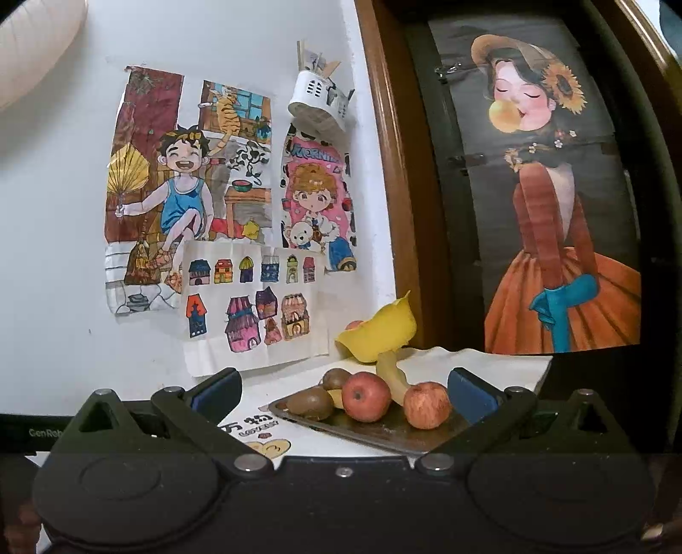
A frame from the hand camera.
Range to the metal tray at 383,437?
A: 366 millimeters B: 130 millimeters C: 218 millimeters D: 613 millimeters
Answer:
A
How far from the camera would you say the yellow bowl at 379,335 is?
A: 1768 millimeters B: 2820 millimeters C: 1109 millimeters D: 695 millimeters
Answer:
D
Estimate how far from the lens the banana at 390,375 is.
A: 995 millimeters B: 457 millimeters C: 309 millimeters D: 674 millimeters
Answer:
B
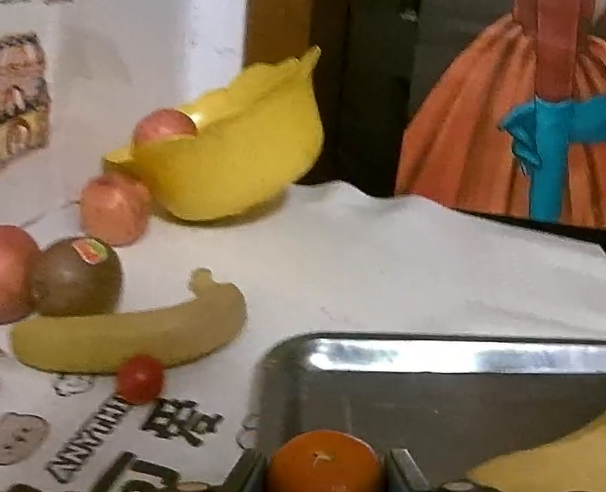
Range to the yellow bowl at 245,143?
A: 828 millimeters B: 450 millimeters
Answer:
B
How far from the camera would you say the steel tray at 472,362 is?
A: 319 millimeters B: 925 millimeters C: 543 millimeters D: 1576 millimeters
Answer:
A
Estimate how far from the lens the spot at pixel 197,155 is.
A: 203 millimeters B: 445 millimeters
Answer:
B
